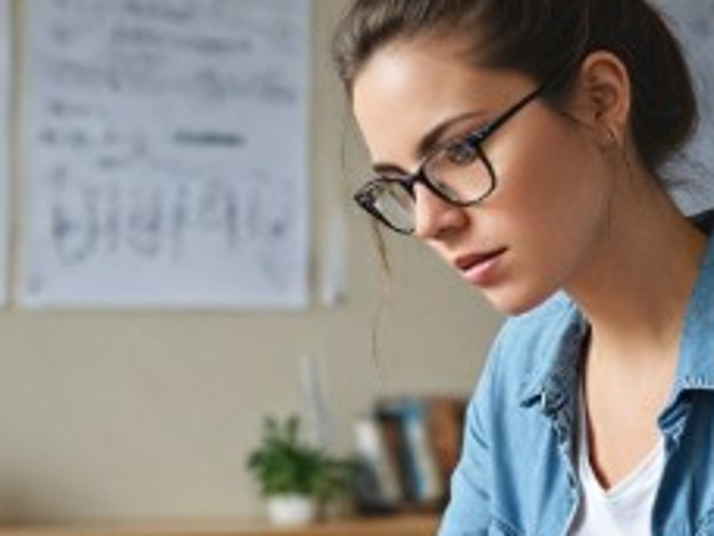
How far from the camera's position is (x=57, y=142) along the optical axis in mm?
4466

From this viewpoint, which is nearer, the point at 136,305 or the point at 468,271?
the point at 468,271

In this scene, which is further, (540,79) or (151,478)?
(151,478)

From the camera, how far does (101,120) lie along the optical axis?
14.8 ft

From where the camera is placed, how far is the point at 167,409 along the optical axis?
455 cm

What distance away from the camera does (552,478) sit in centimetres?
213

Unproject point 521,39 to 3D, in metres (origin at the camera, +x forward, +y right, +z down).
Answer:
(2.01, 0.12, -0.17)

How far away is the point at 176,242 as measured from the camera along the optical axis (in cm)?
455

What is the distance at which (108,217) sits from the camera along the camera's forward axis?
177 inches

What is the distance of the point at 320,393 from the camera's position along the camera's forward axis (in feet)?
15.3

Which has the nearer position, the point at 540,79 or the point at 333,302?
the point at 540,79

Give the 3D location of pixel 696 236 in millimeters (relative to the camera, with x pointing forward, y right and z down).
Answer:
(2135, 276, -26)

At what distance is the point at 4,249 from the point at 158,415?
394 millimetres

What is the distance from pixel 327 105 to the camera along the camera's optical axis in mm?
4687

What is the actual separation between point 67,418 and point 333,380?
50 centimetres

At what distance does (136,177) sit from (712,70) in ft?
3.93

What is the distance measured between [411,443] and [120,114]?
30.3 inches

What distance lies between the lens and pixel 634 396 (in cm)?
210

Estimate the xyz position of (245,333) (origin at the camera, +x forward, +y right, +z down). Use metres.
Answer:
(4.61, -0.19, 0.11)

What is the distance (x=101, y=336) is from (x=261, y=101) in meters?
0.50

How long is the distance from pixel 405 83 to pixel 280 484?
2.49 meters
